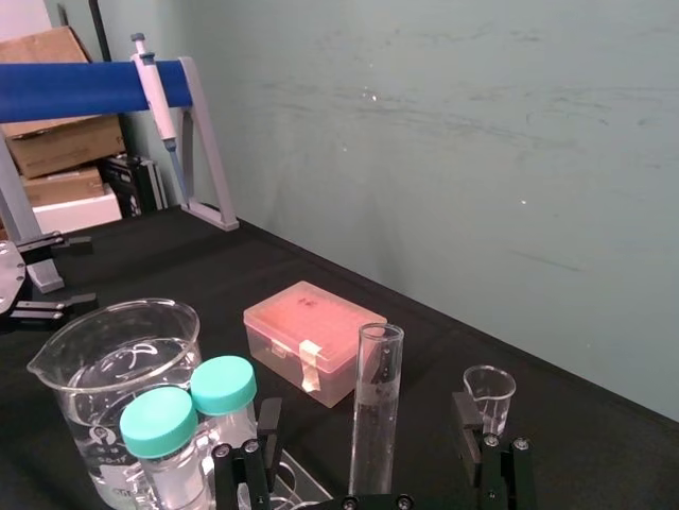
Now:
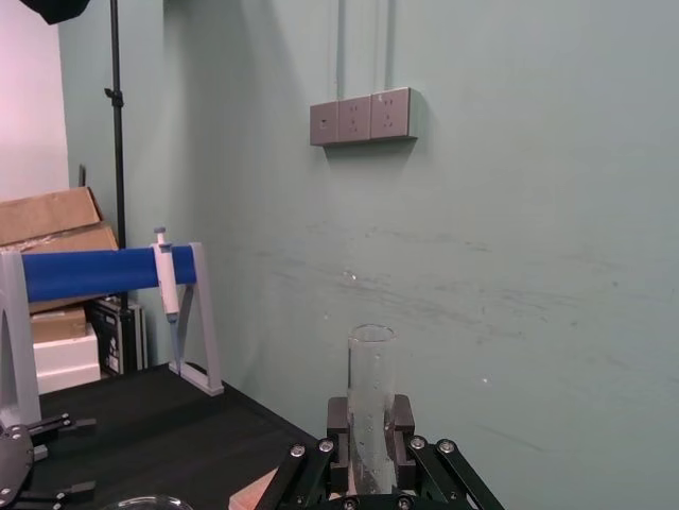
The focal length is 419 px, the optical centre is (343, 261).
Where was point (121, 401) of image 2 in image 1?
[134, 238]
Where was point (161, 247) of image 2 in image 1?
[143, 57]
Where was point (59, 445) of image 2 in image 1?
[73, 275]
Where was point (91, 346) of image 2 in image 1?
[111, 205]
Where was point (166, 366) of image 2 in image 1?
[178, 207]
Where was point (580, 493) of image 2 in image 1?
[619, 312]
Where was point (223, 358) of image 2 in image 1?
[242, 207]
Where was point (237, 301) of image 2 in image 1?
[248, 144]
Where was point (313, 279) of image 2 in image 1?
[328, 107]
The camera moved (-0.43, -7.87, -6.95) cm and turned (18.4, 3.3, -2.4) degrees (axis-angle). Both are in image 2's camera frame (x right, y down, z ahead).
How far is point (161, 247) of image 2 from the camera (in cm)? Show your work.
Same point in image 1: (143, 57)
Lens distortion: small
Without the rotation = (143, 57) rotated by (-18.4, -3.3, 2.4) degrees = (139, 194)
Parallax in y = 194 − 247 = -53 px
Pixels from centre = 194 − 261 = -67 px
Depth = (focal length × move down − pixels from centre × move ahead) ÷ parallax = (419 × (-7.87) − (-67) × (-6.95)) ÷ (-53) = (-3297.53 − 465.65) ÷ (-53) = -3763.18 ÷ (-53) = 71.0 cm
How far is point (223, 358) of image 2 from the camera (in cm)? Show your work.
Same point in image 1: (242, 207)
Lens distortion: small
Without the rotation = (242, 207) rotated by (-18.4, -3.3, 2.4) degrees = (214, 338)
Parallax in y = 338 − 358 = -20 px
Pixels from centre = 338 − 261 = 77 px
Depth = (focal length × move down − pixels from centre × move ahead) ÷ parallax = (419 × (-7.87) − 77 × (-6.95)) ÷ (-20) = (-3297.53 − (-535.15)) ÷ (-20) = -2762.38 ÷ (-20) = 138.1 cm
